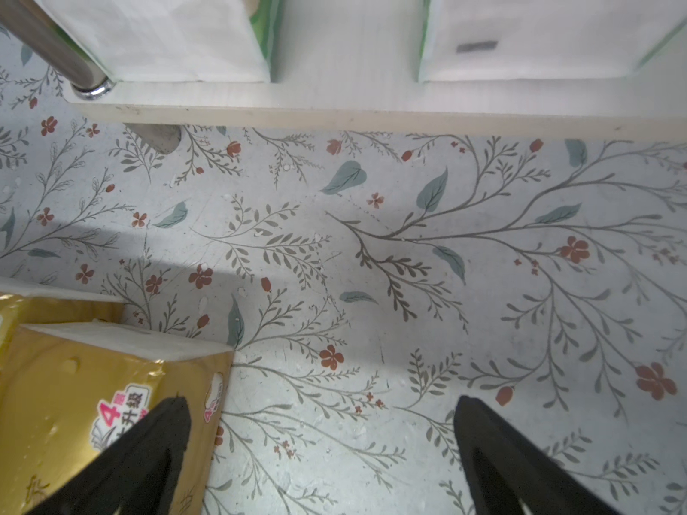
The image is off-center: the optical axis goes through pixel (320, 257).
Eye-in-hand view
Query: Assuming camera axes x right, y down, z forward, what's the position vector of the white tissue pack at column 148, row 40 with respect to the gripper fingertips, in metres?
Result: (-0.079, -0.141, 0.036)
